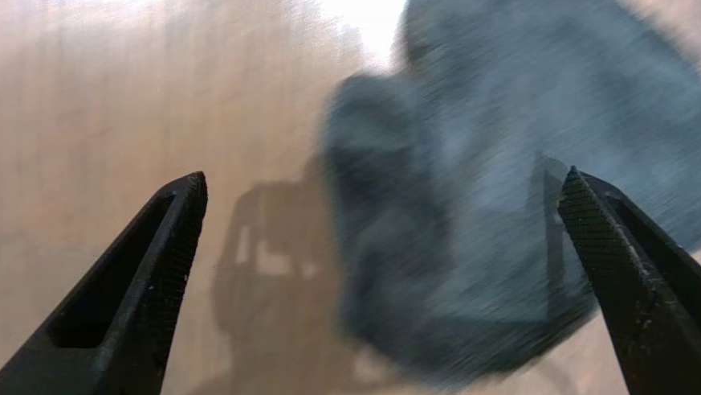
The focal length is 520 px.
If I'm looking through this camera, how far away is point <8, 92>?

Estimated at 20.8 centimetres.

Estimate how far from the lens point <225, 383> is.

Depth: 22.9 centimetres.

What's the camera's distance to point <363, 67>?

Maybe 20.5 centimetres.

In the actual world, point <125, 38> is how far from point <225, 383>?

About 15.2 centimetres apart.

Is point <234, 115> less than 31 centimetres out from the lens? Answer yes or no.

Yes.

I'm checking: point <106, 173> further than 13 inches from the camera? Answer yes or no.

No.

